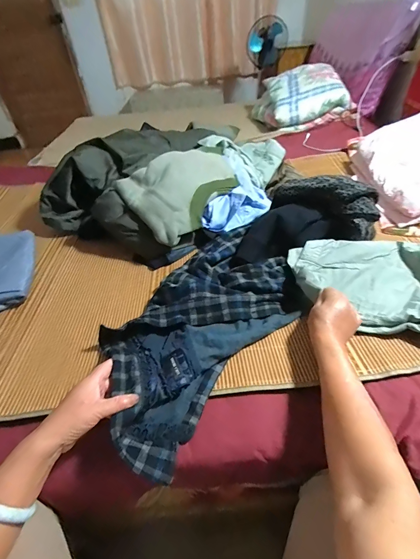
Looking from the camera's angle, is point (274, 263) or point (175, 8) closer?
point (274, 263)

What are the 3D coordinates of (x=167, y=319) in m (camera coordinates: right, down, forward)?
(-0.087, 0.082, 0.569)

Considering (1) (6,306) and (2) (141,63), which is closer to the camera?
(1) (6,306)

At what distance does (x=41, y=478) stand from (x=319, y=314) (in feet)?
1.538

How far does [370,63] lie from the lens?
4.418ft

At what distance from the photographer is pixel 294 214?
67.5 cm

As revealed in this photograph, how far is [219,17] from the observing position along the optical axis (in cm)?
209.7

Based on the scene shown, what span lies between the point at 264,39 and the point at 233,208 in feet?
5.303

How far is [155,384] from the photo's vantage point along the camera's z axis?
45.3cm

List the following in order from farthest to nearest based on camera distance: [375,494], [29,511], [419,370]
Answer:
[419,370] → [29,511] → [375,494]

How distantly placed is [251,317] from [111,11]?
2.520 meters

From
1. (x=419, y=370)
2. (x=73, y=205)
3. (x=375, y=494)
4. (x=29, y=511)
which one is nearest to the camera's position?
(x=375, y=494)

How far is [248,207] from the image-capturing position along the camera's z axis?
2.573ft

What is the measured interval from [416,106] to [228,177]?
97.0 centimetres

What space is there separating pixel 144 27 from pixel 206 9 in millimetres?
467

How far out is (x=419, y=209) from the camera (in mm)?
760

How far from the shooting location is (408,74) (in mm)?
1231

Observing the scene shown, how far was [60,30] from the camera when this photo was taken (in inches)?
80.64

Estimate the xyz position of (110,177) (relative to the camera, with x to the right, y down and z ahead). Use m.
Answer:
(-0.289, -0.296, 0.818)

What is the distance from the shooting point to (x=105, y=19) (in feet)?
6.612

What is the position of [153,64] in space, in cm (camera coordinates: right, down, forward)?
(-44.8, -171.1, 224.0)

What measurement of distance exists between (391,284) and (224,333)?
1.237ft

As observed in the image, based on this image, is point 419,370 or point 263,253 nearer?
point 419,370
